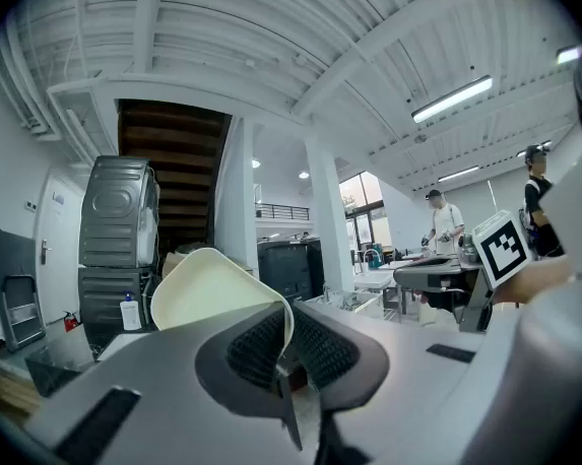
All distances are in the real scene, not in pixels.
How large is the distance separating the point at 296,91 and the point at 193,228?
8.424 ft

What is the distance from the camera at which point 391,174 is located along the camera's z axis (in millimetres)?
3295

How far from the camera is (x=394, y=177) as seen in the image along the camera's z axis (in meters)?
3.442

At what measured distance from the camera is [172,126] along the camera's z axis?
1246 mm

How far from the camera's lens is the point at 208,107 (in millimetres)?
1137

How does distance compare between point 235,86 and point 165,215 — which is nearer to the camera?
point 235,86

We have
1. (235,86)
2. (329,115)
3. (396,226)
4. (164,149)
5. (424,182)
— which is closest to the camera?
(235,86)

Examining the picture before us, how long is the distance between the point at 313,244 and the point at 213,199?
1.630 metres

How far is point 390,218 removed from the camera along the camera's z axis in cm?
503.8

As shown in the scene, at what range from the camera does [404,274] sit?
0.678 ft

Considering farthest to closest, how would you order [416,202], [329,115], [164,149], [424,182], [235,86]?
[416,202] > [424,182] > [329,115] > [164,149] > [235,86]

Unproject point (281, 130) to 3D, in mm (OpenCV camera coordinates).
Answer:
(-103, -1232, 1628)

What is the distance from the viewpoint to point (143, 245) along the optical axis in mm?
843

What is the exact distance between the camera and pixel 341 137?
6.836 ft

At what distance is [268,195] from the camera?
217.12 inches

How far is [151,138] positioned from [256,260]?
1.806 m

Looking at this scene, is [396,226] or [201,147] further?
[396,226]

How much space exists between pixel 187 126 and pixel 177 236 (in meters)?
1.760

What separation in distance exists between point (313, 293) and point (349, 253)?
615mm

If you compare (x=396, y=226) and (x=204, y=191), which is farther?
(x=396, y=226)

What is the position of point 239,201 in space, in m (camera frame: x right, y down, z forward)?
(-0.479, -0.286, 1.353)

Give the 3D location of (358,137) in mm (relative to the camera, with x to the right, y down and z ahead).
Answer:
(1096, -1523, 2120)

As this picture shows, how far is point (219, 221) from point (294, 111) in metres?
1.832
